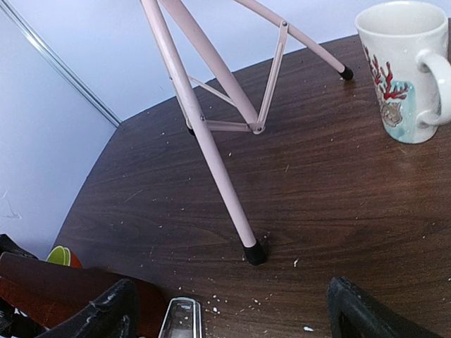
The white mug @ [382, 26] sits 27.4 centimeters from the gripper's fingertips.
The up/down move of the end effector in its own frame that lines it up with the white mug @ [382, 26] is 14.9 centimeters up.
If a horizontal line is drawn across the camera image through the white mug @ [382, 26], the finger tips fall below it.
